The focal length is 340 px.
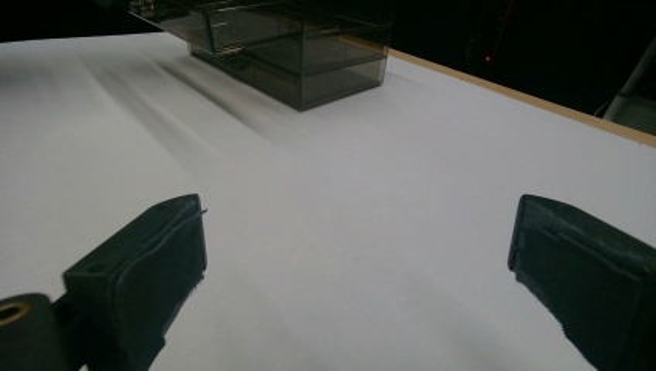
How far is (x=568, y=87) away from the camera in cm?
151.1

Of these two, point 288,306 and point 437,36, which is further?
point 437,36

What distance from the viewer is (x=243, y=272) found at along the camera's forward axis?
172 mm

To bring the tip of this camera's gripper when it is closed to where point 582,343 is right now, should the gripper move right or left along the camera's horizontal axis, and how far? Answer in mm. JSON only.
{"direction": "right", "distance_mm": 46}

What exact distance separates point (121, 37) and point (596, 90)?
173.5 cm

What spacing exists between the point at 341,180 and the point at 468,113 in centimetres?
19.9

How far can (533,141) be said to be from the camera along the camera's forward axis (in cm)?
31.9

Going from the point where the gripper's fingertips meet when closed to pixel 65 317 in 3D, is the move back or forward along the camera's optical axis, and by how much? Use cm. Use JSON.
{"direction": "back", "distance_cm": 5.9}

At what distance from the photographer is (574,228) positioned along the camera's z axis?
0.231ft

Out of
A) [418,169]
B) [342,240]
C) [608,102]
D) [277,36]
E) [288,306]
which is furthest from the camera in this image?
[608,102]

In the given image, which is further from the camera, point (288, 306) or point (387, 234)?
point (387, 234)

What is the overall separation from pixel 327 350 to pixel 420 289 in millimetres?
57

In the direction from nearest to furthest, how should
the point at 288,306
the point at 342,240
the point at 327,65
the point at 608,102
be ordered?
the point at 288,306 → the point at 342,240 → the point at 327,65 → the point at 608,102

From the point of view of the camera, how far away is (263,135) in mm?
292

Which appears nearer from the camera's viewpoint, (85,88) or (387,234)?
(387,234)

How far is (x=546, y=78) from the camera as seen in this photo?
1.579 metres

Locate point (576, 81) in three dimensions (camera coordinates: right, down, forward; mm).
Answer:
(1102, -461, 1477)

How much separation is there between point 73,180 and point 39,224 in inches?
1.74

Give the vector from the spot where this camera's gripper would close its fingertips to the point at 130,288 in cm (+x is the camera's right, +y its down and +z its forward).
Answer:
(-4.2, 1.1, -5.7)

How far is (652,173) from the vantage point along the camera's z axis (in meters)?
0.284

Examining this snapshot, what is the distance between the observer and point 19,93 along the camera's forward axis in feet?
1.061

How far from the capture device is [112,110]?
1.012 ft

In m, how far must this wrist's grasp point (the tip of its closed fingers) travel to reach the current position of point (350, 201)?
0.113

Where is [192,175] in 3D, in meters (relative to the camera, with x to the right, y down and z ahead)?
(-0.095, -0.007, 0.237)

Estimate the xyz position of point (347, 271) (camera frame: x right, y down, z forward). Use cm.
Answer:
(1.0, 4.5, 17.7)

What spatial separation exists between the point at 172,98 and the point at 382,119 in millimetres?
214

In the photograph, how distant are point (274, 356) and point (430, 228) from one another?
0.120 metres
